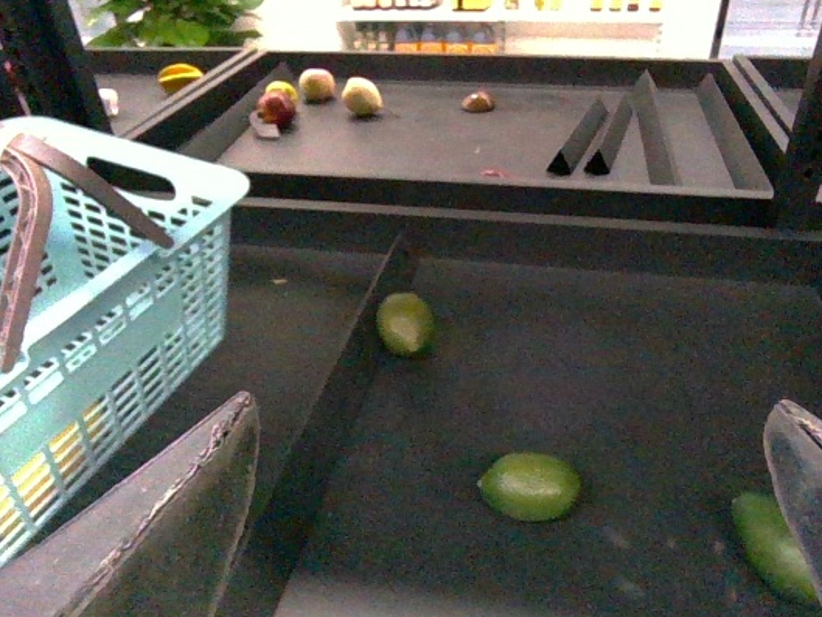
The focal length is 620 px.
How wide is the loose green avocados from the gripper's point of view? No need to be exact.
Measured across, the loose green avocados comes to 6 cm.
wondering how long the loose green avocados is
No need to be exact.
The overall length of the loose green avocados works out to 9 cm.
